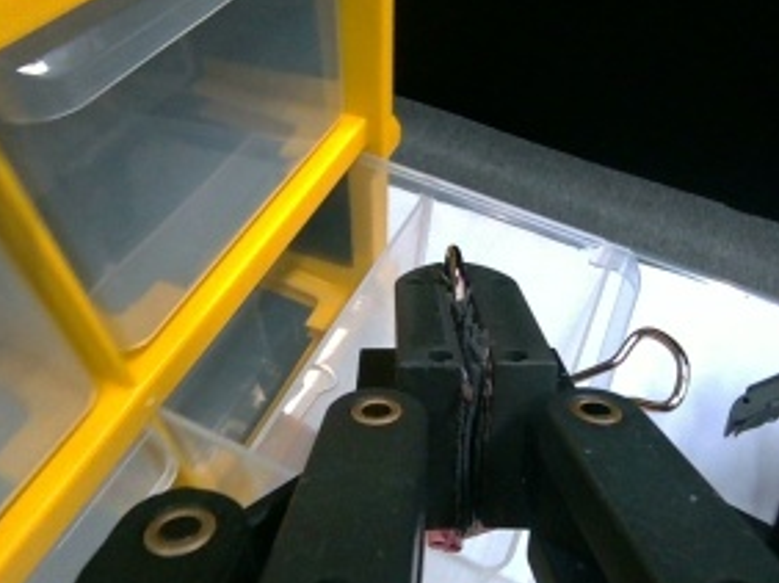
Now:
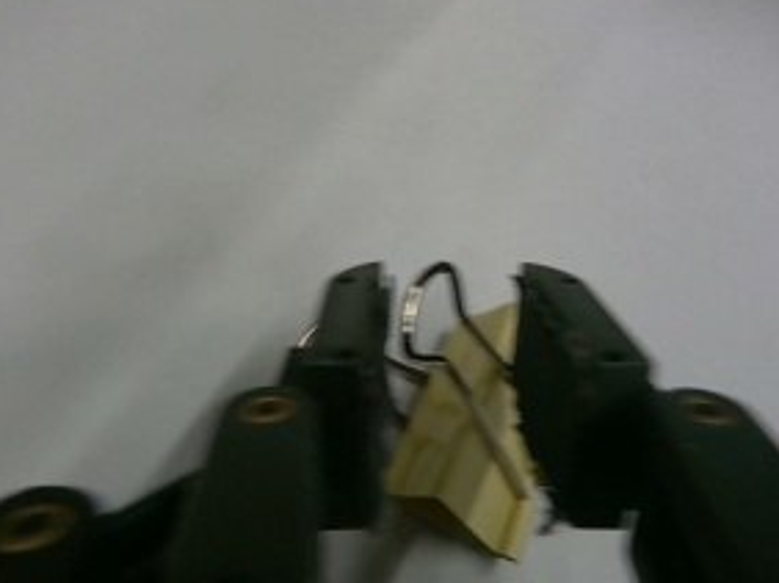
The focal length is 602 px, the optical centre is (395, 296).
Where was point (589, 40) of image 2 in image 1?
out of view
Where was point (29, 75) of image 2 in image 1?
out of view
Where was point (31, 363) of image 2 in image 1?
out of view
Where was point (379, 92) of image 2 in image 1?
out of view
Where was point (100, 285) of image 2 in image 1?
out of view
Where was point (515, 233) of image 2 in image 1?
out of view
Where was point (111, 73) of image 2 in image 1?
out of view
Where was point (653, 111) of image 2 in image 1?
out of view
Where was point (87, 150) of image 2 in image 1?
out of view
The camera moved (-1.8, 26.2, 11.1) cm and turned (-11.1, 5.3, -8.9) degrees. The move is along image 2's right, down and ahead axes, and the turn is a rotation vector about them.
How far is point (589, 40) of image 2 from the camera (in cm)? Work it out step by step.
In image 1: out of view, so can't triangulate
Estimated depth ≈ 19.9 cm
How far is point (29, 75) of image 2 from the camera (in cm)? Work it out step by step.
In image 1: out of view, so can't triangulate
Estimated depth ≈ 14.8 cm
